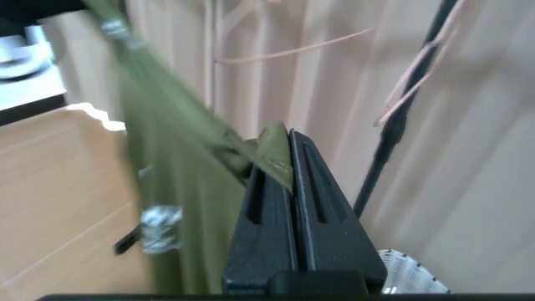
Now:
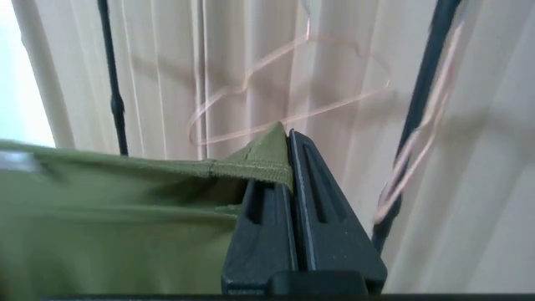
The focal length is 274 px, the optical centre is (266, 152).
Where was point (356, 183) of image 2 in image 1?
[360, 121]
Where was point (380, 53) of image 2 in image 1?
out of view
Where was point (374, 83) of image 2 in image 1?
[392, 18]
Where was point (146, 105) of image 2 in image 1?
[154, 32]
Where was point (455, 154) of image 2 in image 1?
[460, 96]
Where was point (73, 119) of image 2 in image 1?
[77, 44]
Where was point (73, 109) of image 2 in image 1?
[77, 33]
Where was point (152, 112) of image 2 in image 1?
[160, 40]
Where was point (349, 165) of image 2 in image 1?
[355, 103]
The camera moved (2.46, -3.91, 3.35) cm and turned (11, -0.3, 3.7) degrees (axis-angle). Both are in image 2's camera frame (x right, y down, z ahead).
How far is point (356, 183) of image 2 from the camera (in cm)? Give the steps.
Same point in image 1: (360, 121)
Lens distortion: small
Corrected for the turn = (360, 121) rotated by (-11, 0.3, -3.7) degrees = (361, 168)
Parallax in y = 168 - 183 = -15 px
Pixels from centre = 168 - 152 = 16 px
Depth = (focal length · move down - pixels from centre · move ahead) / parallax = (274 · (-3.91) - 16 · 3.35) / (-15) = (-1071.34 - 53.6) / (-15) = -1124.94 / (-15) = 75.0 cm
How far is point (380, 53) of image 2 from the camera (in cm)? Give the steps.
Same point in image 1: out of view, so can't triangulate
Depth ≈ 59.3 cm
